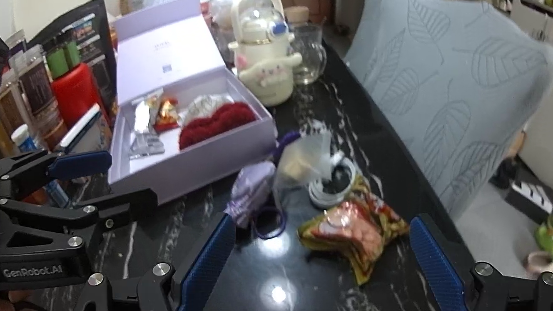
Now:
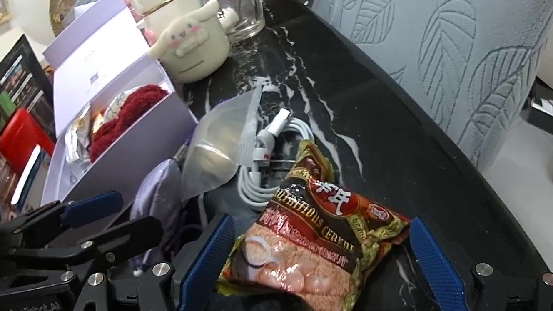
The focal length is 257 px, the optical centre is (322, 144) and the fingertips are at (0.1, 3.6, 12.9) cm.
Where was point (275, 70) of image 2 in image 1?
[328, 120]
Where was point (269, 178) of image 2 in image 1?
[326, 190]
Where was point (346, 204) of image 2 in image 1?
[381, 207]
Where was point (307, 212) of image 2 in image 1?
[365, 206]
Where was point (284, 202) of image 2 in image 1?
[355, 199]
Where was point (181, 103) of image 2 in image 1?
[273, 126]
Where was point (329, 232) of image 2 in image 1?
[372, 218]
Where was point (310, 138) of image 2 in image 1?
[355, 173]
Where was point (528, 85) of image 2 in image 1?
[493, 168]
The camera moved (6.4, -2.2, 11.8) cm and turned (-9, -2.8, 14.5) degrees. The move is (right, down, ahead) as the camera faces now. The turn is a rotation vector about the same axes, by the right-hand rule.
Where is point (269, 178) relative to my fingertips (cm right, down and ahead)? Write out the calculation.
In image 1: (326, 190)
Lens distortion: small
With the camera's turn undone = (326, 190) rotated by (9, 2.8, -14.5) degrees = (345, 146)
Parallax in x = 345 - 269 = 76 px
Pixels from centre = 345 - 322 = 23 px
Depth = (focal length · move right - pixels from centre · move ahead) / parallax = (257 · 6.4 - 23 · 11.8) / 76 = (1644.8 - 271.4) / 76 = 1373.4 / 76 = 18.1 cm
Right of the camera = (x - centre x) · depth / focal length = (269 - 322) · 18.1 / 257 = -3.7 cm
Down from the camera = (y - centre y) · depth / focal length = (178 - 144) · 18.1 / 257 = 2.4 cm
From the fingertips = (right, down, depth) - fingertips = (-3.7, 2.4, 18.1) - (0.1, 3.6, 12.9) = (-3.8, -1.2, 5.2) cm
Would closing now pinch that exact spot? no
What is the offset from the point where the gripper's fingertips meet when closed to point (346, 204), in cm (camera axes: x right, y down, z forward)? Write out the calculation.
In image 1: (381, 207)
Lens distortion: small
With the camera's turn undone = (381, 207) rotated by (9, 2.8, -14.5) degrees = (402, 148)
Parallax in x = 402 - 346 = 56 px
Pixels from centre = 402 - 322 = 80 px
Depth = (focal length · move right - pixels from centre · move ahead) / parallax = (257 · 6.4 - 80 · 11.8) / 56 = (1644.8 - 944) / 56 = 700.8 / 56 = 12.5 cm
Right of the camera = (x - centre x) · depth / focal length = (346 - 322) · 12.5 / 257 = 1.2 cm
Down from the camera = (y - centre y) · depth / focal length = (204 - 144) · 12.5 / 257 = 2.9 cm
From the fingertips = (right, down, depth) - fingertips = (1.2, 2.9, 12.5) - (0.1, 3.6, 12.9) = (1.1, -0.7, -0.4) cm
Would closing now pinch that exact spot? yes
